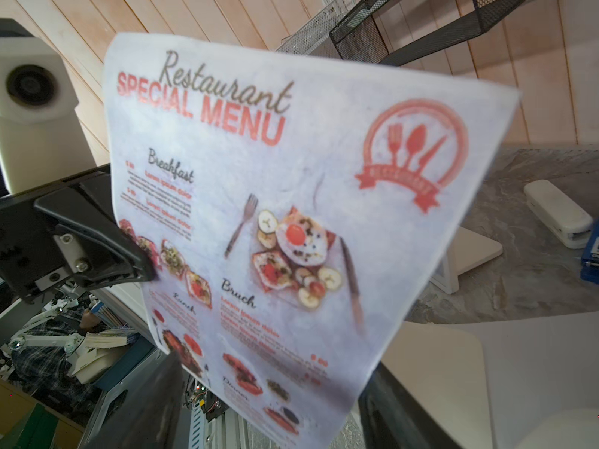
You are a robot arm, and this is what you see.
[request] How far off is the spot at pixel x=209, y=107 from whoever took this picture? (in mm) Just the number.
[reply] 79
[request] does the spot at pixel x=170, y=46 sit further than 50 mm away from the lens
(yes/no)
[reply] Yes
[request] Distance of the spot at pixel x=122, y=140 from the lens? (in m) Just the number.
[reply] 0.103
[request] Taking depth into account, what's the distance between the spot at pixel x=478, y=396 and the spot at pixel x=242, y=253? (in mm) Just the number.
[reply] 346
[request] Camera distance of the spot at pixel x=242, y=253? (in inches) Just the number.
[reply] 3.7
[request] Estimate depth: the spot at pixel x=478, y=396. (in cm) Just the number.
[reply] 30.5
